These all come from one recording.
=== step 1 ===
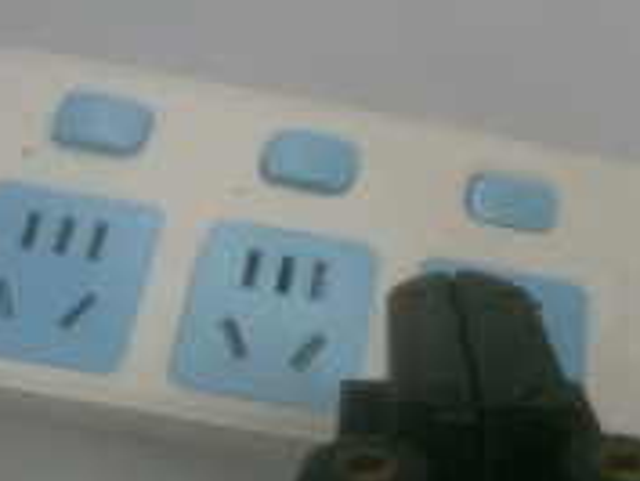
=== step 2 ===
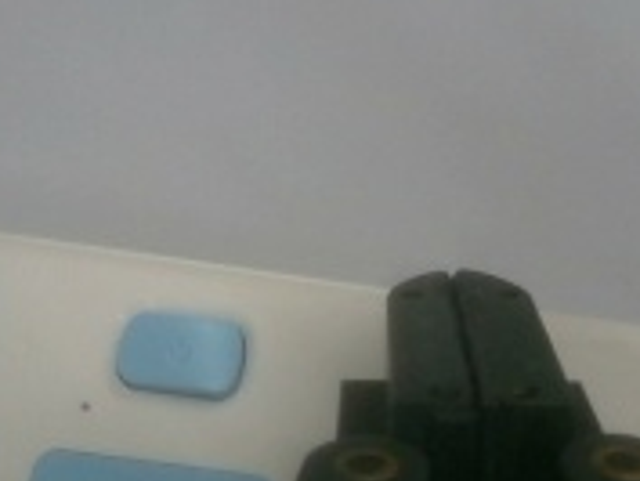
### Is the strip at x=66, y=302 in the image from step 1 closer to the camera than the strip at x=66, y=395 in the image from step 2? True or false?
False.

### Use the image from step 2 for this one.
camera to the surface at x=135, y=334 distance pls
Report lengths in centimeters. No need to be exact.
About 12cm.

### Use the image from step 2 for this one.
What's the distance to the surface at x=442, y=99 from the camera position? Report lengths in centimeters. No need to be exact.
About 17cm.

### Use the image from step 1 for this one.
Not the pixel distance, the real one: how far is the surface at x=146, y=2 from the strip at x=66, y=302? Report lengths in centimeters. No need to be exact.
About 10cm.

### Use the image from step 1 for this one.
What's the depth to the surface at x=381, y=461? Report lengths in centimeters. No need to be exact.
About 7cm.

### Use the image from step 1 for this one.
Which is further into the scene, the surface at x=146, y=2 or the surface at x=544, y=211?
The surface at x=146, y=2.

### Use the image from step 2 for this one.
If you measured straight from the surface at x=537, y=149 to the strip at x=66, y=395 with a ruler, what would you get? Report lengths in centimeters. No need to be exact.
About 11cm.

